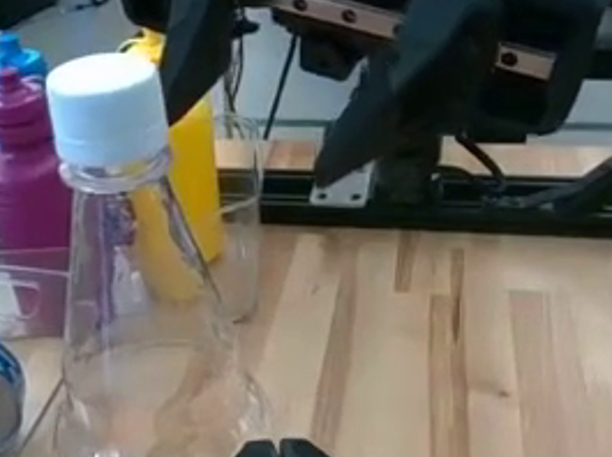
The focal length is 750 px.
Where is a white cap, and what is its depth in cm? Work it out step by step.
Position in the image: (105, 95)
Edges: (97, 54), (116, 165)
Apparent size = sqrt((116 - 97)^2 + (165 - 54)^2) = 113 px
Physical size: about 3.1 cm
Distance from the camera = focal length * physical size / apparent size = 750 * 3.1 / 113 = 20.6 cm
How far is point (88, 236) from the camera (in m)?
0.218
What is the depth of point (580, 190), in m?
0.614
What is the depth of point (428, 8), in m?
0.243
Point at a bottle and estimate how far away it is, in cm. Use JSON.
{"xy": [162, 411], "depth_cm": 25.4}
